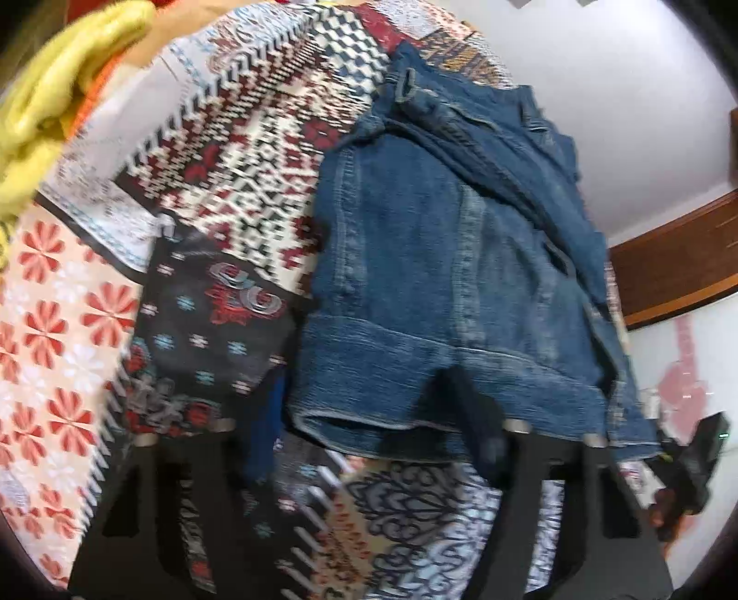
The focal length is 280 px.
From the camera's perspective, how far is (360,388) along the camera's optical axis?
10.1 cm

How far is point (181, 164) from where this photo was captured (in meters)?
0.12

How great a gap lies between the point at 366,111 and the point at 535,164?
0.22 meters

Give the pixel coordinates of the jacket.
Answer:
(438, 277)

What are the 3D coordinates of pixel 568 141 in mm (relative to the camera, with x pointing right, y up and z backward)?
(356, 279, -356)

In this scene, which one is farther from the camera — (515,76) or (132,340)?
(515,76)

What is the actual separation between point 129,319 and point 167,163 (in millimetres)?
87

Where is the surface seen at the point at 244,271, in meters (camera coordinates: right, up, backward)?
(-0.059, 0.012, -0.123)

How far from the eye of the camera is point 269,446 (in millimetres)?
70

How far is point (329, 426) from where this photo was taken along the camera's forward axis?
105mm

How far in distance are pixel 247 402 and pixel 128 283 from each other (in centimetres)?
7.5

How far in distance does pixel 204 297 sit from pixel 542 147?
394 millimetres

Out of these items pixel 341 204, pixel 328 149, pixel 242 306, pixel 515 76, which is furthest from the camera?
pixel 515 76

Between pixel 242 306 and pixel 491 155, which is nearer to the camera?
pixel 242 306

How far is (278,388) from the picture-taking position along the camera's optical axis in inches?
3.57

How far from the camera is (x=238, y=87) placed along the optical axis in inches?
5.01

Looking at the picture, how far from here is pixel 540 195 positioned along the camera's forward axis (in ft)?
0.81

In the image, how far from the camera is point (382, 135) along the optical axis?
18.5cm

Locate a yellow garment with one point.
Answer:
[56, 93]
